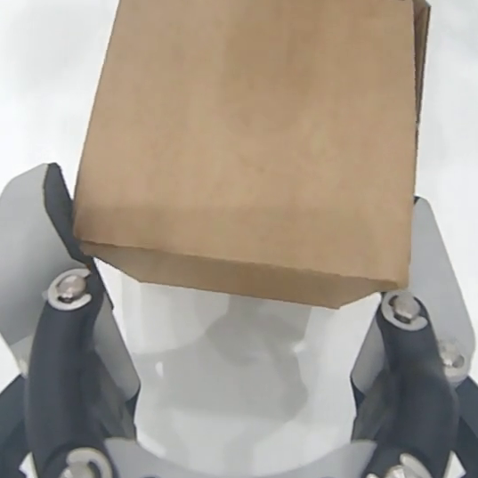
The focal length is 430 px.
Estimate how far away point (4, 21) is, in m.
0.21
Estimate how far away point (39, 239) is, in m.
0.09
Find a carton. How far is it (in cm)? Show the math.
Pixel: (252, 105)
Opposite edges: (91, 109), (416, 155)
Size in the image = √((416 - 91)² + (155 - 109)²) = 328 px
Real size ≈ 7.9 cm
Distance = focal length × real size / size in the image = 430 × 7.9 / 328 = 10.4 cm
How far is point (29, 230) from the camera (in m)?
0.09
